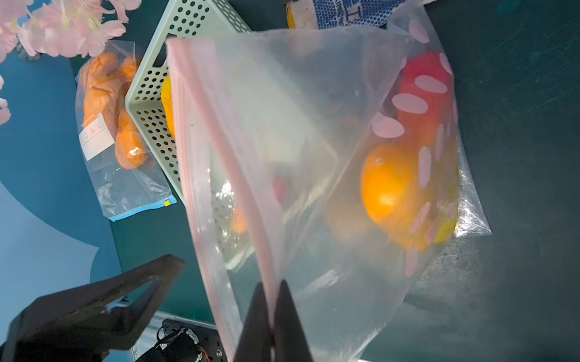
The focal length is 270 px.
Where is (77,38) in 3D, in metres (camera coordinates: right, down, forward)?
(-0.169, -0.105, 0.186)

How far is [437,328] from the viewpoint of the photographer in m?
0.386

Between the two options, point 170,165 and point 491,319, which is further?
point 170,165

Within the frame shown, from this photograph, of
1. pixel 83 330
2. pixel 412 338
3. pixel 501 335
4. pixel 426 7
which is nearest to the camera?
pixel 83 330

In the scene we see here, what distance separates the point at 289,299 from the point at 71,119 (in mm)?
881

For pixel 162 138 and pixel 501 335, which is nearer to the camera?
pixel 501 335

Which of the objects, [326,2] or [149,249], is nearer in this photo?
[326,2]

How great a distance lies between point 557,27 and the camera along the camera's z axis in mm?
262

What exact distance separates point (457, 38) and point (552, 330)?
0.308 m

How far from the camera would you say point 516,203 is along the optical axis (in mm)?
314

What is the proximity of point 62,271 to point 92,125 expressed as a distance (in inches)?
16.34

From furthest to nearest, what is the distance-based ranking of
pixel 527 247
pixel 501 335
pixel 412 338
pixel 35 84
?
pixel 35 84 → pixel 412 338 → pixel 501 335 → pixel 527 247

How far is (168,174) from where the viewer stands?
0.456m

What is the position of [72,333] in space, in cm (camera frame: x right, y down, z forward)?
(-12.5, 8.1, 15.1)

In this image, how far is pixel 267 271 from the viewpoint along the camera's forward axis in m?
0.080

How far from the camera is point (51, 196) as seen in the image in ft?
2.118

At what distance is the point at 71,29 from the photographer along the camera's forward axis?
18.2cm

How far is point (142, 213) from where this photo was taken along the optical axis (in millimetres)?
642

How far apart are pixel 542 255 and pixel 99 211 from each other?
2.982 ft

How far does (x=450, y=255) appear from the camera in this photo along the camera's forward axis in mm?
356

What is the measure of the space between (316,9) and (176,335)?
0.666 metres

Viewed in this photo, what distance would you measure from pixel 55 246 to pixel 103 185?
0.867ft

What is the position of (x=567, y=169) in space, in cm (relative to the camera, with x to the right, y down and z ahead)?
(27.0, -1.3, 28.9)
